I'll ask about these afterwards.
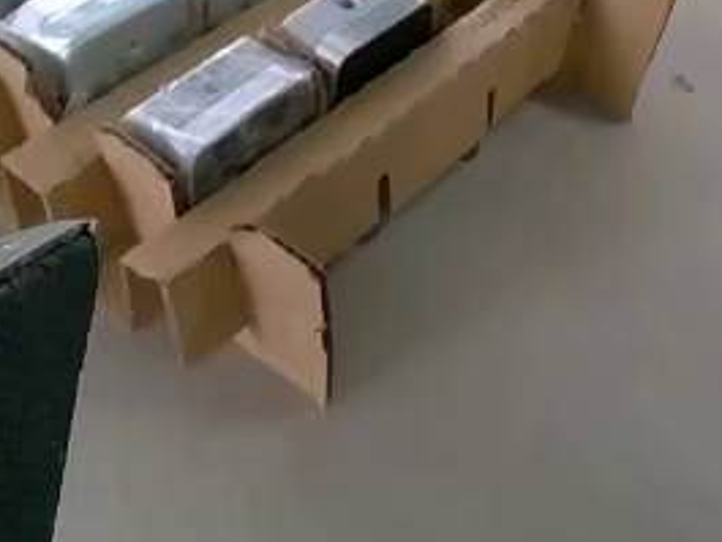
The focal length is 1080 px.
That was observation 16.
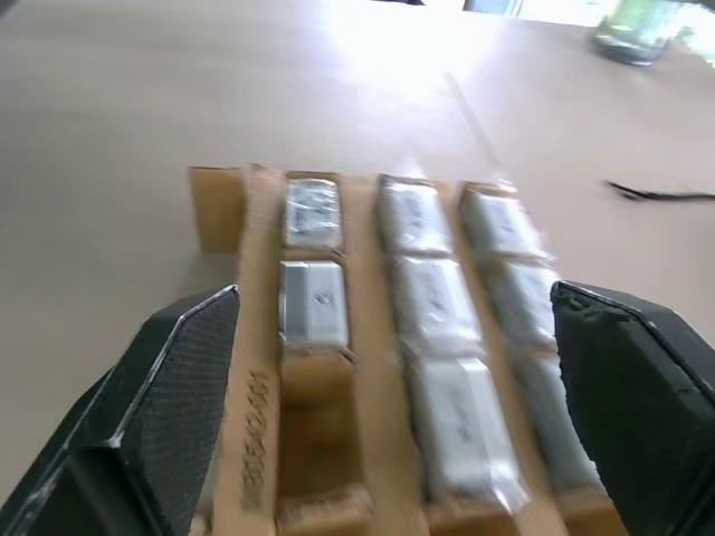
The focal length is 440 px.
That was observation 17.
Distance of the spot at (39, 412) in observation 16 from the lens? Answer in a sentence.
The distance from the camera to the spot at (39, 412) in observation 16 is 0.086 metres.
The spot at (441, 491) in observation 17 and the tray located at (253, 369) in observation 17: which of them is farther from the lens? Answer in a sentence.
Checking the spot at (441, 491) in observation 17 against the tray located at (253, 369) in observation 17, the farther from the camera turns out to be the tray located at (253, 369) in observation 17.
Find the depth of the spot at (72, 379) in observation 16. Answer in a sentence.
The picture puts the spot at (72, 379) in observation 16 at a depth of 0.095 metres.
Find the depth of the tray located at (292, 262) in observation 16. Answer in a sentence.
From the lens, the tray located at (292, 262) in observation 16 is about 0.224 metres away.
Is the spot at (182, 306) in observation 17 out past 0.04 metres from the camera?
Yes
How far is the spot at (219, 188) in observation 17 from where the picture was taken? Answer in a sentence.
The distance between the lens and the spot at (219, 188) in observation 17 is 0.208 metres.
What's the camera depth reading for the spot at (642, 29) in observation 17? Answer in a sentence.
The estimated depth of the spot at (642, 29) in observation 17 from the camera is 0.479 metres.
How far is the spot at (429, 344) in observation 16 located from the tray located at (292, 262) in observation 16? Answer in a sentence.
The segment joining the spot at (429, 344) in observation 16 and the tray located at (292, 262) in observation 16 has a length of 0.050 metres.
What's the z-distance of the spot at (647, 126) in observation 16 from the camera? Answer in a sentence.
The camera's distance to the spot at (647, 126) in observation 16 comes out to 0.313 metres.
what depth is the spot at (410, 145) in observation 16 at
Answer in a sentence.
Seen from the camera, the spot at (410, 145) in observation 16 lies at a depth of 0.269 metres.
